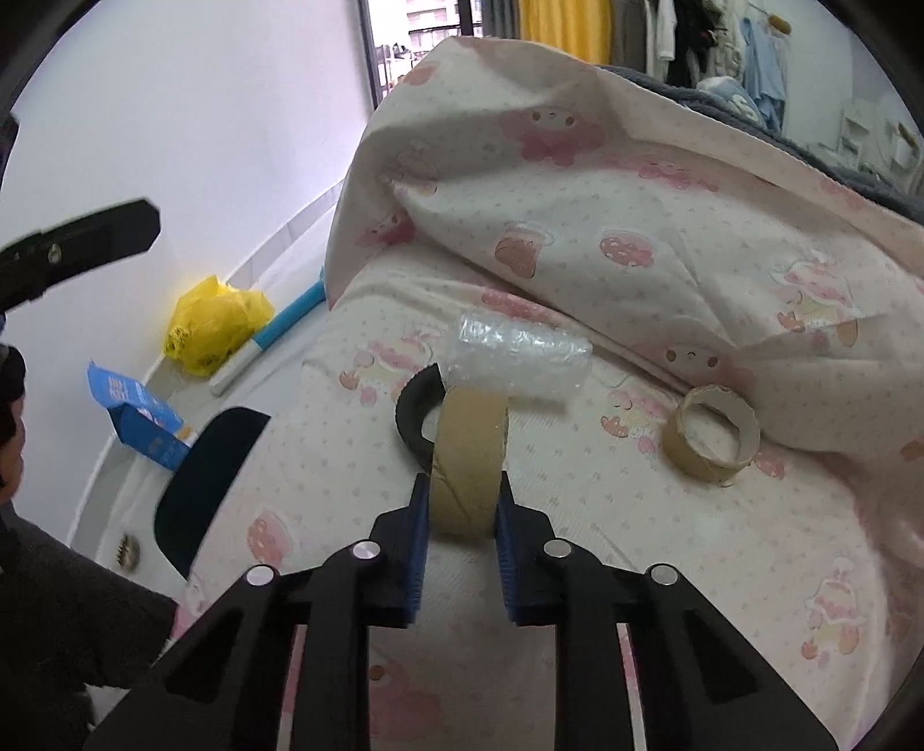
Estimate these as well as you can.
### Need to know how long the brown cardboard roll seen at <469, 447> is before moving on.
roughly 4.8 cm

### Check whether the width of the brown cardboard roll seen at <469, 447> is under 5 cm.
yes

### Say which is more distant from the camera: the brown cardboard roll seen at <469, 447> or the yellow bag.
the yellow bag

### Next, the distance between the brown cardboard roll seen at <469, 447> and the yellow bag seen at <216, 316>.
roughly 96.4 cm

